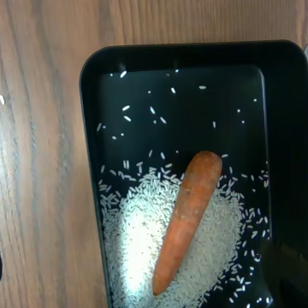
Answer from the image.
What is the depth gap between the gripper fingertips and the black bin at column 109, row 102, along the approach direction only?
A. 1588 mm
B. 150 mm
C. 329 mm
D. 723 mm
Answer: B.
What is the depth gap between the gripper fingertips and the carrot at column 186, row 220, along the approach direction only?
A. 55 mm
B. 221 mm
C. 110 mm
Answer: C.
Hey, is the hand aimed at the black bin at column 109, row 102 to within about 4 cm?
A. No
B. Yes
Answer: B.
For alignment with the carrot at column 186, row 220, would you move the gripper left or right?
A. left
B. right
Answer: B.
